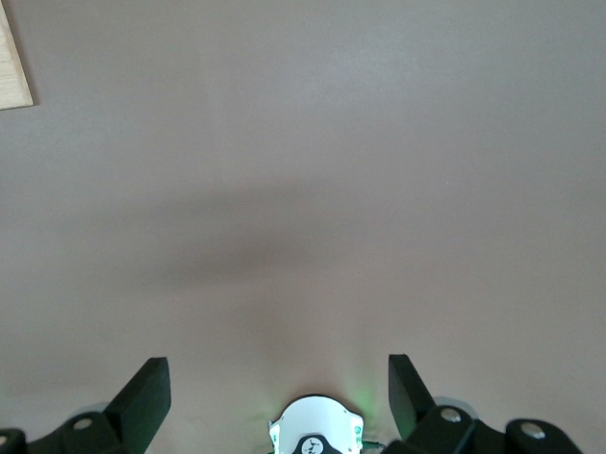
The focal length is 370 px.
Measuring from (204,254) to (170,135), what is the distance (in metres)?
0.209

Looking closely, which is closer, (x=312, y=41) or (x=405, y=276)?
(x=312, y=41)

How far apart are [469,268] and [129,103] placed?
0.635 meters

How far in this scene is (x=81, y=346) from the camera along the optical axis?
28.24 inches

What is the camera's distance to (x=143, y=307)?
2.264ft

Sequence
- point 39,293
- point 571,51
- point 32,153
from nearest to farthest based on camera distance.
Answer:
point 571,51, point 32,153, point 39,293

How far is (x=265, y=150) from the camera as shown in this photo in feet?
1.989

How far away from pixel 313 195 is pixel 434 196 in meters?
0.202

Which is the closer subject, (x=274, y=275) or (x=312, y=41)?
(x=312, y=41)

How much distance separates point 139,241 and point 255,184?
0.761 ft

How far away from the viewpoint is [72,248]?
0.661m

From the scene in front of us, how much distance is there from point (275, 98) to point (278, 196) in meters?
0.157

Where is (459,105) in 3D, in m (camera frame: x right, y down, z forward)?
(0.245, -0.191, 0.579)

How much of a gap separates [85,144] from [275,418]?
62.4cm

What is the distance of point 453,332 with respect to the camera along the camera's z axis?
68.8 cm

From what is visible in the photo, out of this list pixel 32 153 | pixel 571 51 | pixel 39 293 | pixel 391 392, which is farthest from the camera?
pixel 39 293

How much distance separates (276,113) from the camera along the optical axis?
1.936 ft

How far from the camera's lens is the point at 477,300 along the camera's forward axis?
2.194ft

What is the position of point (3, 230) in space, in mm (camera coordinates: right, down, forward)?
(-530, 6, 655)

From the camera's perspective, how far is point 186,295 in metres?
0.682

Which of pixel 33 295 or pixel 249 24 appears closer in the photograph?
pixel 249 24

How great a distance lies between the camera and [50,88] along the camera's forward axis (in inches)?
23.12

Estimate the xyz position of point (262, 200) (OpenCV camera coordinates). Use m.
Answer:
(-0.069, -0.045, 0.629)
